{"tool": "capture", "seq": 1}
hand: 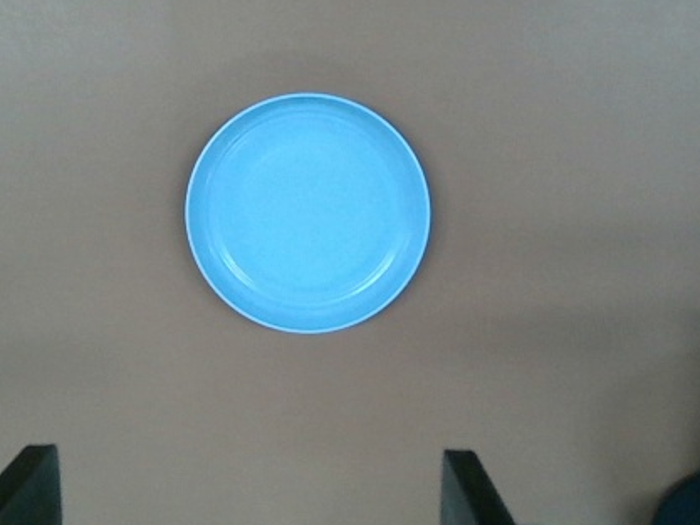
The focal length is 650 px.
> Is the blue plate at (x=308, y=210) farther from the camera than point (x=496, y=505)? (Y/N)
Y
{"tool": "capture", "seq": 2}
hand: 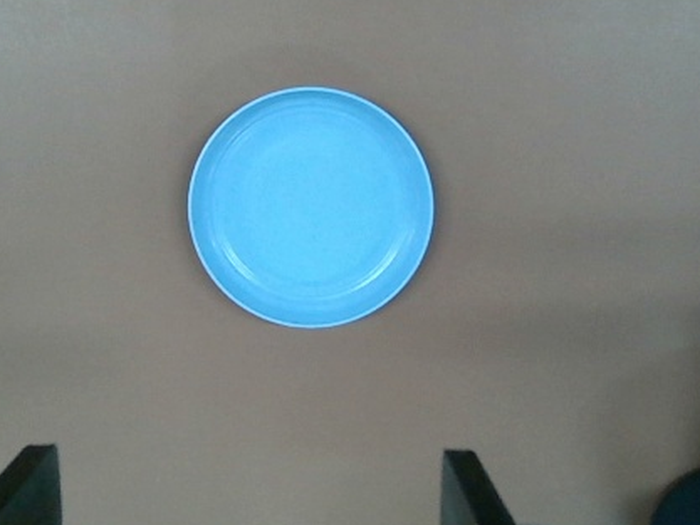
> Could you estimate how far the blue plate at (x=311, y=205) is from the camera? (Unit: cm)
53.8 cm
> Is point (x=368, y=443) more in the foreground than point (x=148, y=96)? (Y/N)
N
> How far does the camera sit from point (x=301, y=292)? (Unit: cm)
55.4 cm
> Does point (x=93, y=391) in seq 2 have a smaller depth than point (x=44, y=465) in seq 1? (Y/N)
N
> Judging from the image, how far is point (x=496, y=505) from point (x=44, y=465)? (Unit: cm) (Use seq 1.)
9.5 cm
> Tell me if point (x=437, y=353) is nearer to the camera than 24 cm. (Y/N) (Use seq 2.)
N
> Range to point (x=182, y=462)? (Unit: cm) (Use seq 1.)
59.9 cm
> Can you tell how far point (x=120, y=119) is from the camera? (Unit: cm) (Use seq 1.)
51.8 cm
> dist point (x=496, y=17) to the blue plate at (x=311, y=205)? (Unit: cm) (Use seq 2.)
20.9 cm
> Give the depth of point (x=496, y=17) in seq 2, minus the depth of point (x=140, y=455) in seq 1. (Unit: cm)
-8.6 cm
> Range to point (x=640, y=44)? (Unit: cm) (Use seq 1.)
52.2 cm
